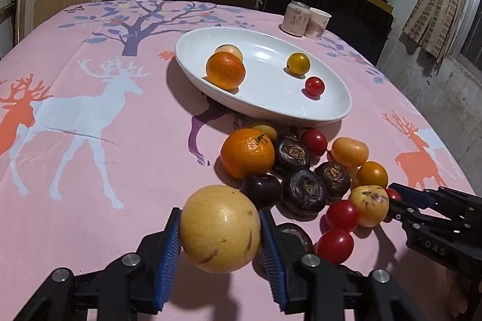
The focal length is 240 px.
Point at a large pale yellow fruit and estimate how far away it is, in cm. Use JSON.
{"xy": [220, 229], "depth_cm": 9.5}
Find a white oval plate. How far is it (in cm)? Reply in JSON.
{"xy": [302, 102], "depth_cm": 30.7}
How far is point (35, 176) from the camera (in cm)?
15.9
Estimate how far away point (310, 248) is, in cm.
15.6
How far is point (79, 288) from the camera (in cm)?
6.3
